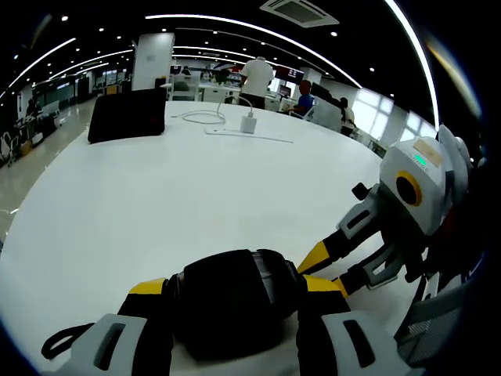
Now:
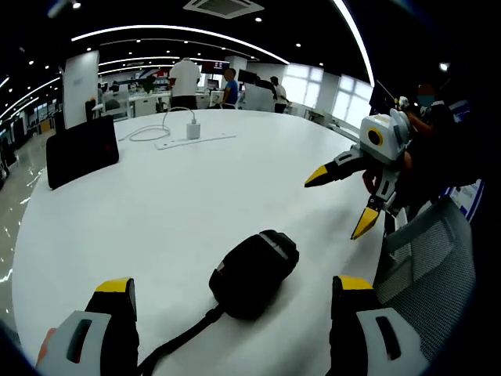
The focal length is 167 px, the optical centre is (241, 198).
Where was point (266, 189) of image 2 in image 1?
[304, 204]
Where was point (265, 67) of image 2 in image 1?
[339, 87]
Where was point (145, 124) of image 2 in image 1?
[201, 108]
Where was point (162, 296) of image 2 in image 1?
[131, 274]
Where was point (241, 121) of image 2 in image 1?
[303, 130]
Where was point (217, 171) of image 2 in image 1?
[256, 170]
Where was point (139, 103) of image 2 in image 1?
[209, 91]
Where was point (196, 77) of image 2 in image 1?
[267, 79]
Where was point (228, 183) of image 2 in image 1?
[264, 185]
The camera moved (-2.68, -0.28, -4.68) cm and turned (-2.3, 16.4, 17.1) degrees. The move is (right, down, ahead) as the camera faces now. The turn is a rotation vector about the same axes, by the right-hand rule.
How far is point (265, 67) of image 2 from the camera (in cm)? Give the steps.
Same point in image 1: (339, 87)
Lens distortion: too large to triangulate
Depth ≈ 517.3 cm
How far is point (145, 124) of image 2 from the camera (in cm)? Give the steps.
Same point in image 1: (201, 108)
Lens distortion: too large to triangulate
Depth ≈ 60.7 cm
